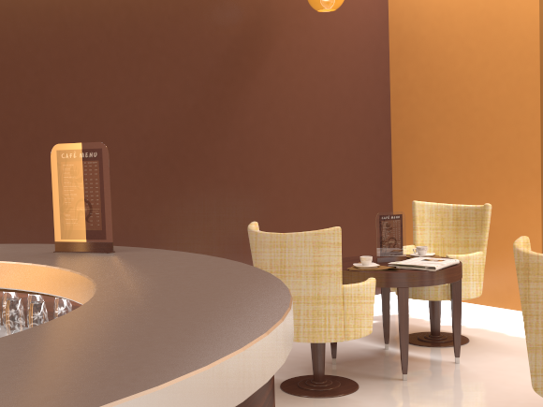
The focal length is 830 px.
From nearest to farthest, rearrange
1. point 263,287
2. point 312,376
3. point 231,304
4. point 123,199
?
1. point 231,304
2. point 263,287
3. point 312,376
4. point 123,199

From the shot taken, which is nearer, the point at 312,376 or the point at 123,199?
the point at 312,376

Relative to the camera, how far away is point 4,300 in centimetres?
302

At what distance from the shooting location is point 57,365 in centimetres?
142

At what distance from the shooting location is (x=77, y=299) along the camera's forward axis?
2.58 meters

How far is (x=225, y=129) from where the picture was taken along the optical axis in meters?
6.45

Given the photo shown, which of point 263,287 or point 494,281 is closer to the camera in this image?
point 263,287

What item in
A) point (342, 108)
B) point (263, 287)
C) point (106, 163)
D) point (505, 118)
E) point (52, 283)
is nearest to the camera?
point (263, 287)

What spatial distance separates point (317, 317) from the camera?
4.75m

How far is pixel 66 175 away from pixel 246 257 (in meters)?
3.63

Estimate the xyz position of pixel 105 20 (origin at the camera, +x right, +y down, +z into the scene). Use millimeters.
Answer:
(-1128, -1247, 5572)

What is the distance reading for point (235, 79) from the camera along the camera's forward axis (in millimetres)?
6516

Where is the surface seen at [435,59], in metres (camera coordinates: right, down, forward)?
(1.40, -1.24, 7.28)

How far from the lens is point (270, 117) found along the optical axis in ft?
22.2

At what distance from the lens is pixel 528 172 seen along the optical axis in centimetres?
666

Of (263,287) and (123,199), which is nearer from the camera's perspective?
(263,287)

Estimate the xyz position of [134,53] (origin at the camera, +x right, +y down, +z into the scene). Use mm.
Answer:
(-964, -1053, 5783)

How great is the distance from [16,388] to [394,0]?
683 cm

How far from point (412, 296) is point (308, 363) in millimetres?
952

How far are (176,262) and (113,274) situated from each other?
0.29 metres

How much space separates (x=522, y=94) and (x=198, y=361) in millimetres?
5728

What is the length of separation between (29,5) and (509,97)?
3792 millimetres

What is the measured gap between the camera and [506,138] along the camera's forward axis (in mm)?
6799
